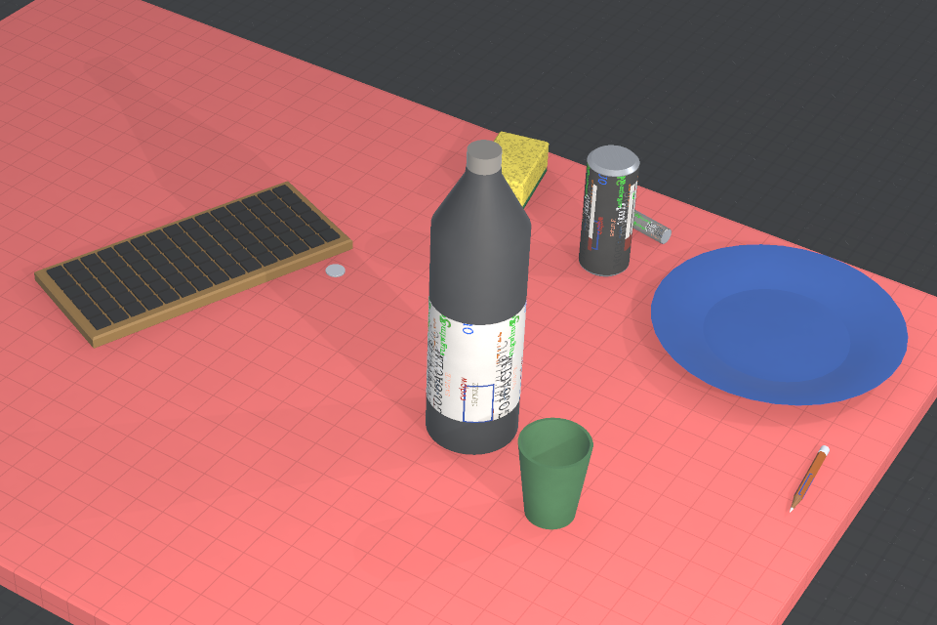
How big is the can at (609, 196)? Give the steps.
Real size ~ 13.9 cm
Opposite edges: (602, 276), (614, 145)
Apparent size = sqrt((614 - 602)**2 + (276 - 145)**2) = 132 px
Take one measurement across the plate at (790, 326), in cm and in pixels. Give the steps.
Real size ~ 25.5 cm
Opposite edges: (651, 303), (906, 346)
Apparent size = sqrt((906 - 651)**2 + (346 - 303)**2) = 259 px
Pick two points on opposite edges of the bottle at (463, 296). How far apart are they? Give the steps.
Real size ~ 8.6 cm
Opposite edges: (428, 295), (526, 298)
Apparent size = sqrt((526 - 428)**2 + (298 - 295)**2) = 98 px
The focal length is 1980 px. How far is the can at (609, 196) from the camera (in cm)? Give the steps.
Distance from the camera = focal length * real size / apparent size = 1980 * 13.9 / 132 = 208.5 cm
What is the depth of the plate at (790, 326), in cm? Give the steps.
Distance from the camera = focal length * real size / apparent size = 1980 * 25.5 / 259 = 194.9 cm
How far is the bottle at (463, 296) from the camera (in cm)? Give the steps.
Distance from the camera = focal length * real size / apparent size = 1980 * 8.6 / 98 = 173.8 cm
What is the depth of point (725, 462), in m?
1.840
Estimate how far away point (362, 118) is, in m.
2.274
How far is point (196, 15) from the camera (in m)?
3.983
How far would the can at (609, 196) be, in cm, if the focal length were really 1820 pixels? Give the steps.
Distance from the camera = focal length * real size / apparent size = 1820 * 13.9 / 132 = 191.7 cm
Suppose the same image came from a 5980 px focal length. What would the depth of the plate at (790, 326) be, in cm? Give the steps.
Distance from the camera = focal length * real size / apparent size = 5980 * 25.5 / 259 = 588.8 cm
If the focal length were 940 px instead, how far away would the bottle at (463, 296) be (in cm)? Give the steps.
Distance from the camera = focal length * real size / apparent size = 940 * 8.6 / 98 = 82.5 cm
